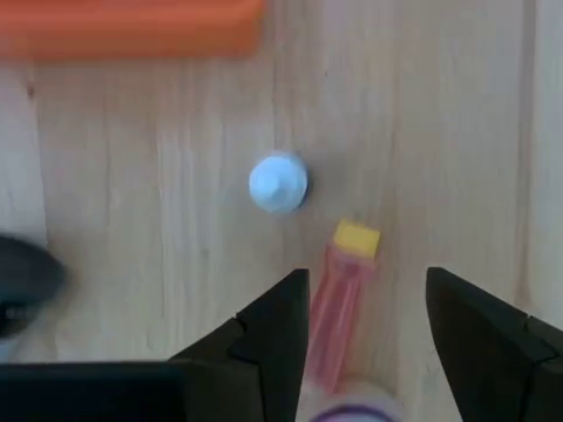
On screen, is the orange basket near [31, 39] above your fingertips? Yes.
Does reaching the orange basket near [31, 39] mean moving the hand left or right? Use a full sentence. For alignment with the orange basket near [31, 39], the direction of travel is left.
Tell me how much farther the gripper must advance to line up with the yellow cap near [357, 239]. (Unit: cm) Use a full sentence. The axial distance from the jaws to the yellow cap near [357, 239] is 2.6 cm.
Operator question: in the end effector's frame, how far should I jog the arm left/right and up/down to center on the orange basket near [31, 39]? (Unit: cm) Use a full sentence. To center the orange basket near [31, 39] on the tool axis, the gripper moves 11.4 cm left and 6.8 cm up.
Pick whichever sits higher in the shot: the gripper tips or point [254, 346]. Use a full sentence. The gripper tips are higher in the shot.
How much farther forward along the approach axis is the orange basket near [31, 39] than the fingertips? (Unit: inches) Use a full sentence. Along the gripper's pointing direction, the orange basket near [31, 39] lies ahead of the fingertips by 1.8 in.
